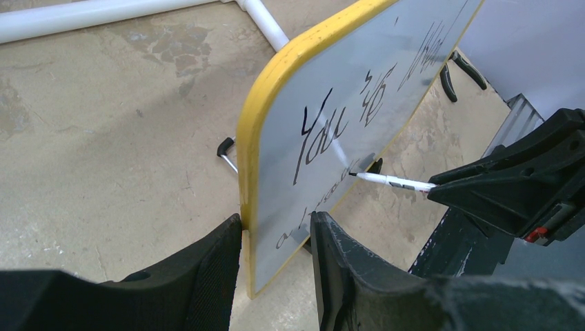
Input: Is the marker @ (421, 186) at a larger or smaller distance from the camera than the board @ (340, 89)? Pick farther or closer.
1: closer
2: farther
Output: 2
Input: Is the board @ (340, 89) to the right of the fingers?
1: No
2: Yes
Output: 2
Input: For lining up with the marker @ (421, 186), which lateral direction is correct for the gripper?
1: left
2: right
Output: 2
